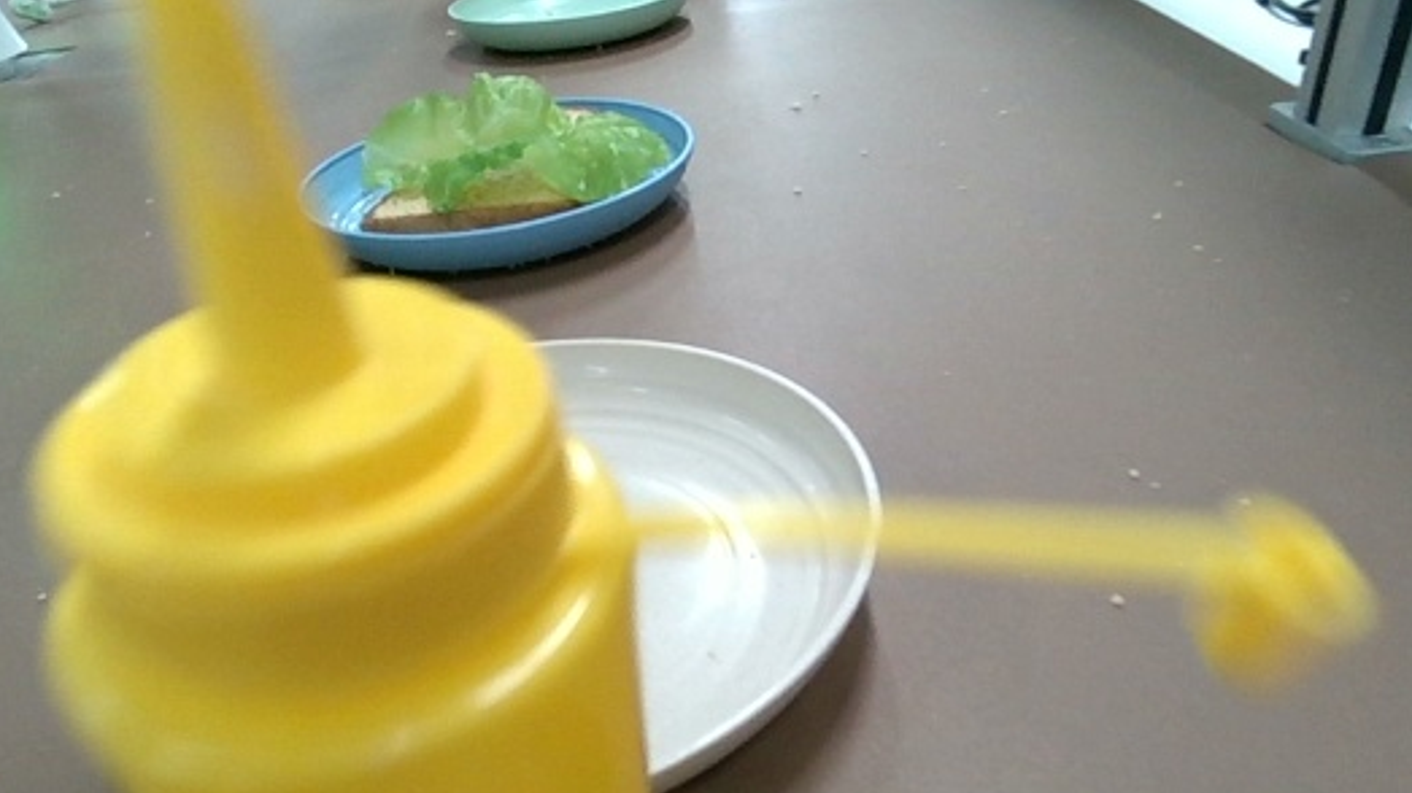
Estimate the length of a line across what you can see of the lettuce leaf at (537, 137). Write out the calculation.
True span ~ 14.4 cm
Endpoints: (367, 148), (652, 131)
Span in the image = sqrt((652 - 367)**2 + (148 - 131)**2) = 286 px
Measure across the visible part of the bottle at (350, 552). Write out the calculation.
True span ~ 4.4 cm
Endpoints: (69, 574), (631, 532)
Span in the image = sqrt((631 - 69)**2 + (574 - 532)**2) = 564 px
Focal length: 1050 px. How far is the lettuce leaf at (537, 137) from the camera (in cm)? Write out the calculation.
Distance from the camera = focal length * true span / span in the image = 1050 * 14.4 / 286 = 52.9 cm
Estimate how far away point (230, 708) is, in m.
0.07
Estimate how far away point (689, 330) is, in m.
0.41
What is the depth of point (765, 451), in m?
0.31
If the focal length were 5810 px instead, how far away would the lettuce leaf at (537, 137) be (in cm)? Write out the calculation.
Distance from the camera = focal length * true span / span in the image = 5810 * 14.4 / 286 = 292.5 cm
